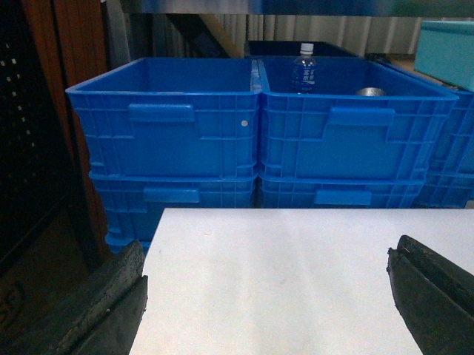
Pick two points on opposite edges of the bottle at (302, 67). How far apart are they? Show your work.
Real span ≈ 5.8 cm
Edges: (292, 67), (315, 68)
Apparent span = √((315 − 292)² + (68 − 67)²) = 23 px
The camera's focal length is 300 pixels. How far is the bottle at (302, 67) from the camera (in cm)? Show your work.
Depth = focal length × real span ÷ apparent span = 300 × 5.8 ÷ 23 = 75.7 cm
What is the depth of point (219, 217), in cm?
53.3
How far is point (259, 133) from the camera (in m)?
0.542
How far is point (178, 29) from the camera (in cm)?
120.8
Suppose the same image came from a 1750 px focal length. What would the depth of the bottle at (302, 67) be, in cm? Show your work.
Depth = focal length × real span ÷ apparent span = 1750 × 5.8 ÷ 23 = 441.3 cm
